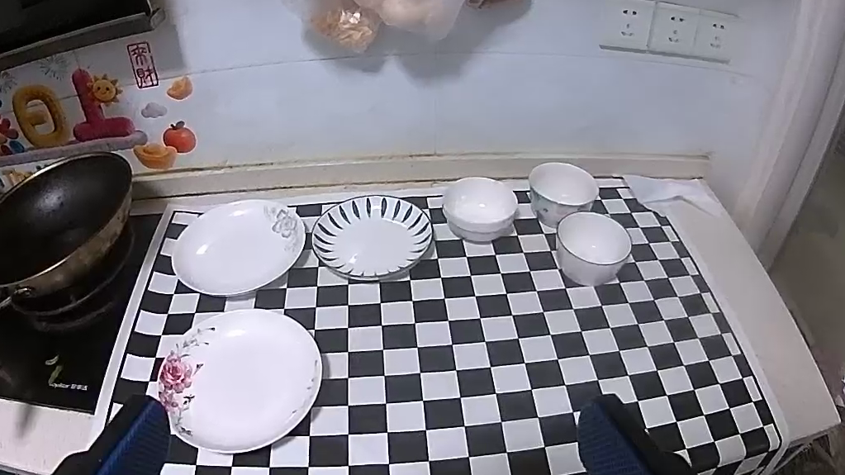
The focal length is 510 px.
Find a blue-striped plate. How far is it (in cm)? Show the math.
Location: (372, 237)
Endpoints: (311, 237), (432, 237)
Size in the image = 432 - 311 = 121 px
Physical size: about 15.6 cm
Distance = focal length * physical size / size in the image = 510 * 15.6 / 121 = 65.8 cm
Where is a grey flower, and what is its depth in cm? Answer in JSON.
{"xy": [284, 221], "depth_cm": 67.6}
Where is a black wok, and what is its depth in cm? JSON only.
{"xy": [49, 217], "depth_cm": 65.3}
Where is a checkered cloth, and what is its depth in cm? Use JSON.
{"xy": [450, 350], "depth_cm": 51.7}
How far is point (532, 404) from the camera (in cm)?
46.2
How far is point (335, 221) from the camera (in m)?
0.682
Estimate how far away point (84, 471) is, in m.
0.070
